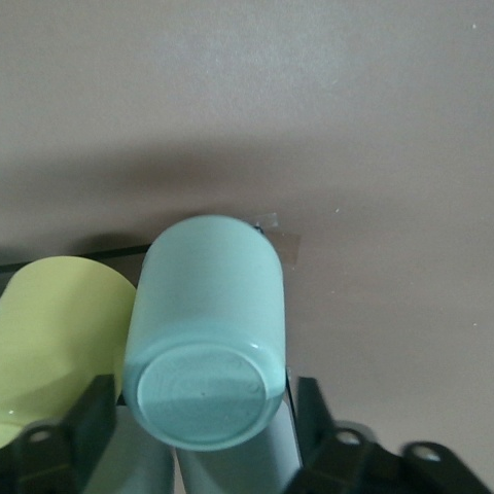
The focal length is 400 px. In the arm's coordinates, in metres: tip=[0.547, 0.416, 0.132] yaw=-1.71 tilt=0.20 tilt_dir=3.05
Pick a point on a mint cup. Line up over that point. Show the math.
Mint cup: at (208, 318)
Going straight down, the gripper lands at: (208, 393)
Gap right in the image ~ 0.002 m
Gap up in the image ~ 0.043 m
Image right, in the arm's axes = (cos(yaw), sin(yaw)) = (cos(-1.71), sin(-1.71)) = (-0.139, -0.990)
Image up, in the arm's axes = (-sin(yaw), cos(yaw)) = (0.990, -0.139)
Move = gap right * image right + gap up * image up = 0.002 * (-0.139, -0.990) + 0.043 * (0.990, -0.139) = (0.042, -0.008) m
New position = tip + move = (0.547, 0.416) + (0.042, -0.008) = (0.589, 0.408) m
Length of the move = sqrt(0.042**2 + (-0.008)**2) = 0.043 m
Already lined up (within 0.02 m)? 0.043 >= 0.02, so no
